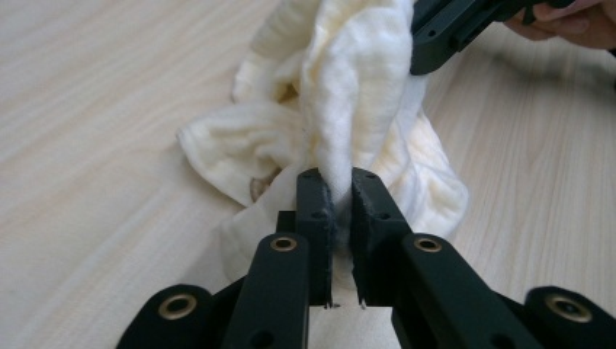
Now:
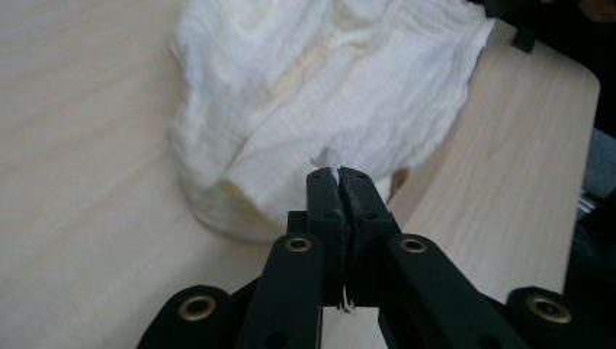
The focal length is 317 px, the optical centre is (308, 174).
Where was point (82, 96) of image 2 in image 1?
[40, 145]
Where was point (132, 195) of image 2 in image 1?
[121, 274]
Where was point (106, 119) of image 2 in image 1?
[76, 173]
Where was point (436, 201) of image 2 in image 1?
[485, 229]
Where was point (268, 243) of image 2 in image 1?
hidden
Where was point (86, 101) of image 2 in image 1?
[47, 150]
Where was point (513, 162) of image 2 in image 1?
[556, 168]
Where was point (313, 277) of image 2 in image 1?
on the gripper
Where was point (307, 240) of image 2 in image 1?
on the gripper
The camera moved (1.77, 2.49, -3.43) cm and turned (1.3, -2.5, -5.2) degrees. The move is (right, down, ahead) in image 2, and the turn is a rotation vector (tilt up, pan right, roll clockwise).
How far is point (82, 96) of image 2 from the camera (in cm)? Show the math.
In image 1: (40, 145)
Lens distortion: small
With the camera's turn undone = (40, 145) rotated by (-1.3, 2.5, 5.2) degrees = (67, 130)
Parallax in y = 130 - 96 = 34 px
Pixels from centre = 130 - 174 = -44 px
Depth = (focal length · move down - pixels from centre · move ahead) / parallax = (317 · 2.49 - (-44) · (-3.43)) / 34 = (789.33 - 150.92) / 34 = 638.41 / 34 = 18.8 cm
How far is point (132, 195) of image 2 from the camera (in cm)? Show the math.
In image 1: (121, 274)
Lens distortion: small
With the camera's turn undone = (121, 274) rotated by (-1.3, 2.5, 5.2) degrees = (130, 263)
Parallax in y = 263 - 195 = 68 px
Pixels from centre = 263 - 174 = 89 px
Depth = (focal length · move down - pixels from centre · move ahead) / parallax = (317 · 2.49 - 89 · (-3.43)) / 68 = (789.33 - (-305.27)) / 68 = 1094.6 / 68 = 16.1 cm
